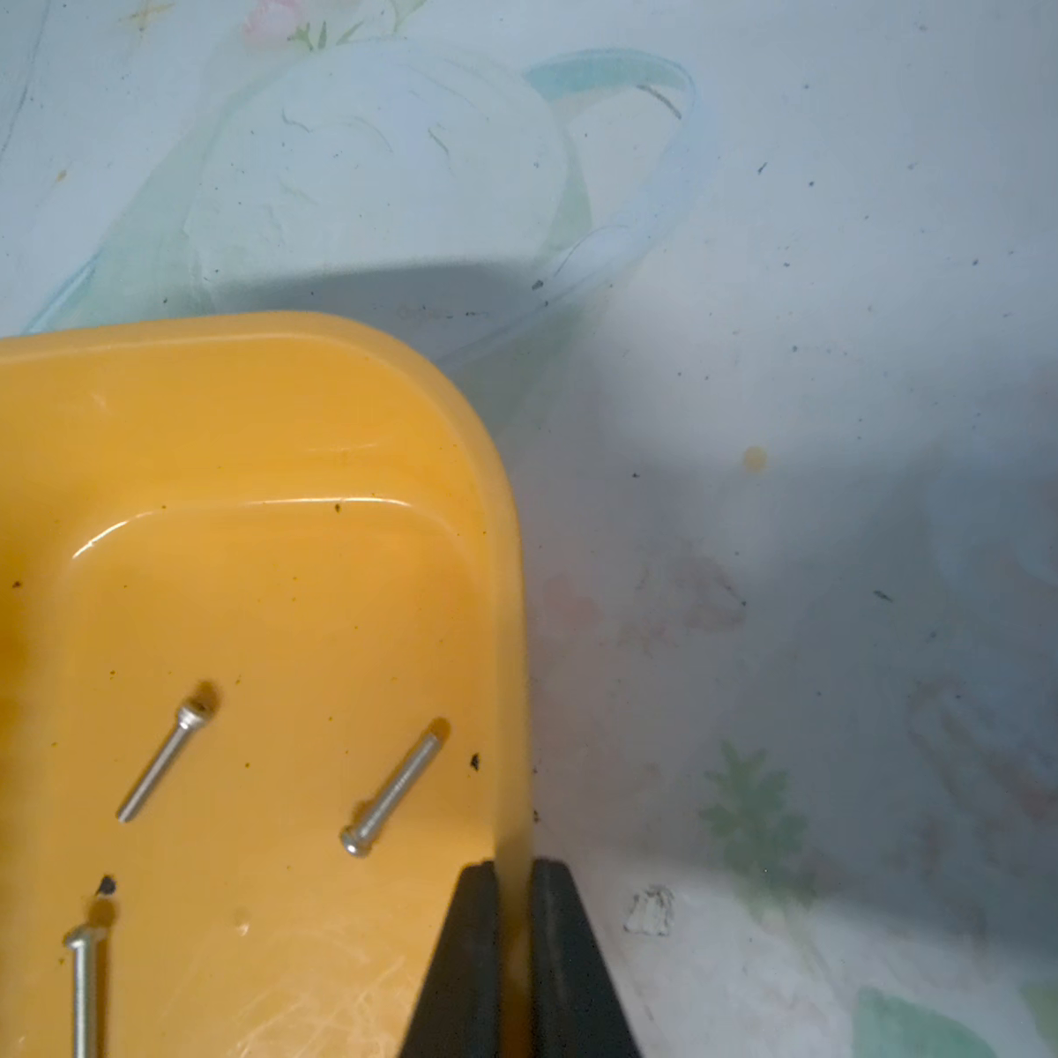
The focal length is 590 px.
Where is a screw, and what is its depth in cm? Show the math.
Pixel: (360, 835)
Opposite edges: (347, 851), (441, 741)
Span in pixels = sqrt((441 - 347)^2 + (851 - 741)^2) = 145 px
True span: about 3.4 cm
Distance from the camera = focal length * true span / span in pixels = 590 * 3.4 / 145 = 13.8 cm
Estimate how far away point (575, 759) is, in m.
0.151
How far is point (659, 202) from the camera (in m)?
0.176
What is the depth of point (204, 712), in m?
0.160
